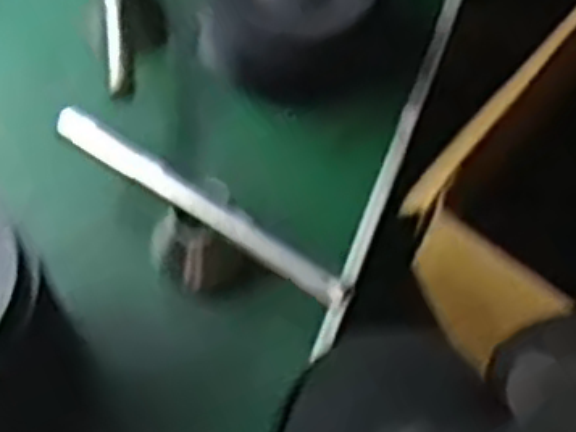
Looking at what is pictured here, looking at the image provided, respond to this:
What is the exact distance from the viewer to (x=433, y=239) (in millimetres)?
679

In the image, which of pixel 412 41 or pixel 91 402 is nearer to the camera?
pixel 91 402

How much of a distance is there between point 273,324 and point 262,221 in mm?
73

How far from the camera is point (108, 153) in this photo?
0.627 metres

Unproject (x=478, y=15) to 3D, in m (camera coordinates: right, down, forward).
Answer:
(0.161, -0.170, 0.901)

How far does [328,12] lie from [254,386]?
237 mm

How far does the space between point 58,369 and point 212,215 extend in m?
0.130

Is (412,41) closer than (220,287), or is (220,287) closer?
(220,287)

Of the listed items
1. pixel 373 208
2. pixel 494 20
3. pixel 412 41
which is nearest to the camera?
pixel 373 208

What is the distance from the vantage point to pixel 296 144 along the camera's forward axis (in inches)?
28.94

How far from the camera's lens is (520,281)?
0.659 m

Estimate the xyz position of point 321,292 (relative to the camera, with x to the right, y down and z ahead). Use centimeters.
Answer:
(1.9, 4.3, 59.6)

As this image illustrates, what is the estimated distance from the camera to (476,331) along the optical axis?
2.232 feet

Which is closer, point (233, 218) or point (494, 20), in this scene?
point (233, 218)

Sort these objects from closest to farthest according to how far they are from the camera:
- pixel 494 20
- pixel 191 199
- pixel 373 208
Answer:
pixel 191 199
pixel 373 208
pixel 494 20

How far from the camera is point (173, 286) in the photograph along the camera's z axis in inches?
25.66

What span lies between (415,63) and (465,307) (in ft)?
0.603

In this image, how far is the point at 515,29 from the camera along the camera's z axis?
0.916 meters

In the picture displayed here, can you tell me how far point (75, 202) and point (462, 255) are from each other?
246 millimetres

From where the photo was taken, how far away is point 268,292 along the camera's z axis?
671 millimetres

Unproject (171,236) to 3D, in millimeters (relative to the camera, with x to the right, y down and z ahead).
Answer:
(-69, 12, 621)

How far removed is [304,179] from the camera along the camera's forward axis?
72.0 cm

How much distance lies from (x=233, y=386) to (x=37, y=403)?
4.63 inches
